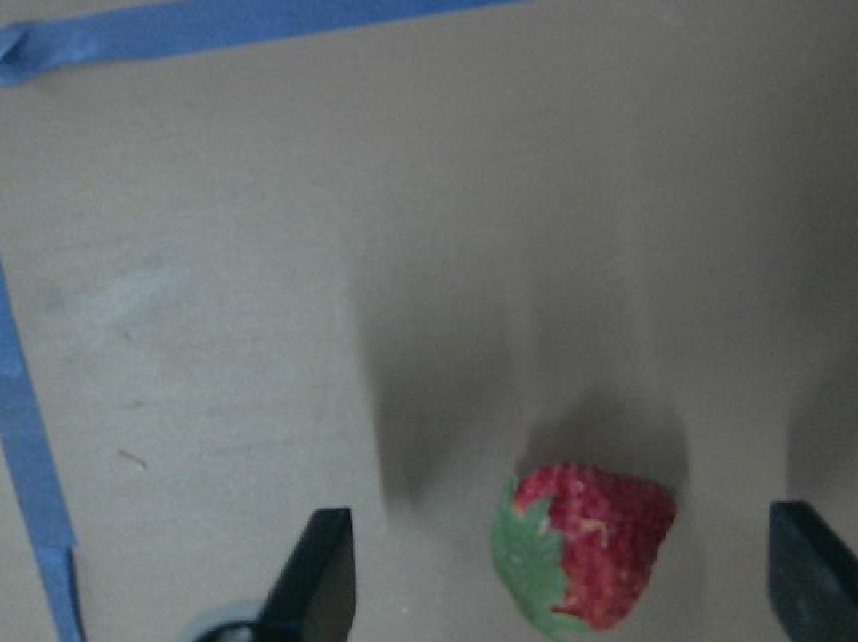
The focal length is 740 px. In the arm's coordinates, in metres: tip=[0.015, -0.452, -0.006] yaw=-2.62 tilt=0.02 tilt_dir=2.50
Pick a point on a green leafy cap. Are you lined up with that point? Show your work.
Green leafy cap: at (524, 545)
Going straight down, the gripper lands at: (557, 528)
Gap right in the picture ≈ -0.008 m
Gap up in the picture ≈ 0.009 m (measured in the arm's xy plane; from this camera angle, the point appears below the landing spot)
Picture right, in the arm's axes = (cos(yaw), sin(yaw)) = (cos(-2.62), sin(-2.62)) = (-0.867, -0.498)
Picture up, in the arm's axes = (-sin(yaw), cos(yaw)) = (0.498, -0.867)
Move = gap right * picture right + gap up * picture up = -0.008 * (-0.867, -0.498) + 0.009 * (0.498, -0.867) = (0.011, -0.004) m
Target = tip + move = (0.015, -0.452) + (0.011, -0.004) = (0.026, -0.456) m
Distance to move = sqrt(0.011^2 + (-0.004)^2) = 0.012 m
Lined up (within 0.02 m)? 0.012 < 0.02, so yes
